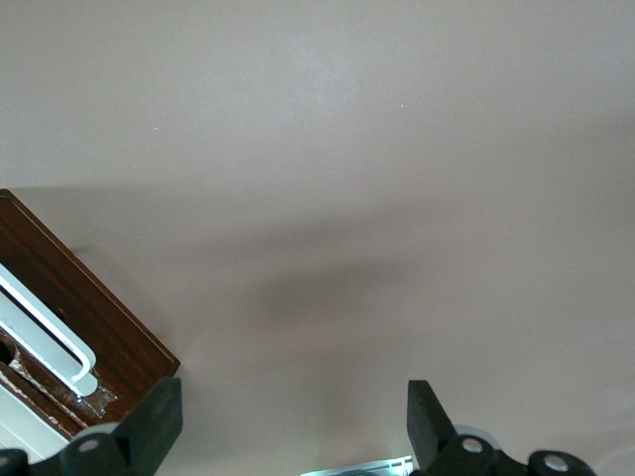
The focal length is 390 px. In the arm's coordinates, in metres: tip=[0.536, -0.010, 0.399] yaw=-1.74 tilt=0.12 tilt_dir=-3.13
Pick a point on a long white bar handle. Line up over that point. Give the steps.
Long white bar handle: pixel (18, 324)
Going straight down, the gripper lands at: (303, 199)
Gap right in the picture ≈ -0.305 m
Gap up in the picture ≈ -0.101 m
Picture right, in the arm's axes = (cos(yaw), sin(yaw)) = (cos(-1.74), sin(-1.74)) = (-0.168, -0.986)
Picture up, in the arm's axes = (-sin(yaw), cos(yaw)) = (0.986, -0.168)
Move = gap right × picture right + gap up × picture up = -0.305 × (-0.168, -0.986) + (-0.101) × (0.986, -0.168) = (-0.048, 0.318) m
New position = tip + move = (0.536, -0.010) + (-0.048, 0.318) = (0.488, 0.308) m
Length of the move = √((-0.048)² + 0.318²) = 0.322 m
Lined up before moving (within 0.02 m)? 0.322 ≥ 0.02, so no
